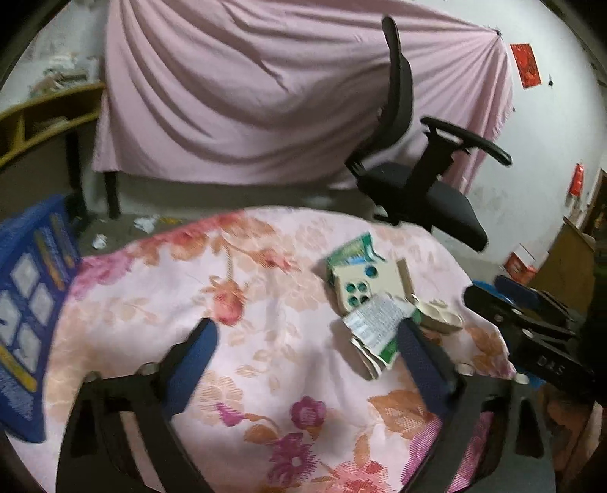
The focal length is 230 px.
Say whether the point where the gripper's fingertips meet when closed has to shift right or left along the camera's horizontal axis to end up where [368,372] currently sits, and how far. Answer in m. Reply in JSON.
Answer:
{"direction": "right", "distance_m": 0.043}

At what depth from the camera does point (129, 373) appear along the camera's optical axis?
0.306 feet

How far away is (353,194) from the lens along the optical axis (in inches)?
42.38

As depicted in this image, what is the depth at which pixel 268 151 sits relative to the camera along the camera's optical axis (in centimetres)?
84.6

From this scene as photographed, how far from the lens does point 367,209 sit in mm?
1135

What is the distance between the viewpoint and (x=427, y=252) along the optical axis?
0.855 ft

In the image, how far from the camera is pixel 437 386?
2.42 inches

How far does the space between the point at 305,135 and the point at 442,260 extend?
2.496ft

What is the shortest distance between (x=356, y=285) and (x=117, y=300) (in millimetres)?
194

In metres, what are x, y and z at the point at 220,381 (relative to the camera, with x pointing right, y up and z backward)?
(-0.047, -0.070, -0.111)

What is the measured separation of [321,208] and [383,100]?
1.930 ft

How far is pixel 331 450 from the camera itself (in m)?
0.092

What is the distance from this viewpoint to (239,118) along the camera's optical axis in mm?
740

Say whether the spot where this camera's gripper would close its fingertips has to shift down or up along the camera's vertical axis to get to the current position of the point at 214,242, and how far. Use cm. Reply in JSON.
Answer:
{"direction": "up", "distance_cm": 4.7}

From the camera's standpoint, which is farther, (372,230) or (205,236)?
(372,230)

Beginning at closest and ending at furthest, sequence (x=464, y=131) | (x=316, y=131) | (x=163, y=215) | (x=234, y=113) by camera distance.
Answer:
1. (x=464, y=131)
2. (x=234, y=113)
3. (x=316, y=131)
4. (x=163, y=215)

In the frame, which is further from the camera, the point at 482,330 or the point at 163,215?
the point at 163,215

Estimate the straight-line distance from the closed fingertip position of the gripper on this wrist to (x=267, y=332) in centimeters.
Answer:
3.5

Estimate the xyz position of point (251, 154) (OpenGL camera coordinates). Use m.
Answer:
(-0.207, 0.401, -0.839)

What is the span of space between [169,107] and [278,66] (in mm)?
436

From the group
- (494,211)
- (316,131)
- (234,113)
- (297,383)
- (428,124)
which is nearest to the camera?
(297,383)

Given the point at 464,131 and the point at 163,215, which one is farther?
the point at 163,215

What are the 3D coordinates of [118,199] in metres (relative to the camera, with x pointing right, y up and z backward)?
(-0.952, 0.289, -0.883)

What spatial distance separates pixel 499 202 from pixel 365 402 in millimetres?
1791

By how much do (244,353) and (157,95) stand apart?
0.957 m

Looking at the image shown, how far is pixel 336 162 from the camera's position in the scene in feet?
2.989

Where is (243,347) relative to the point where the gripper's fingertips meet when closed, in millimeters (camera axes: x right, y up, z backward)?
(-38, -22, -4)
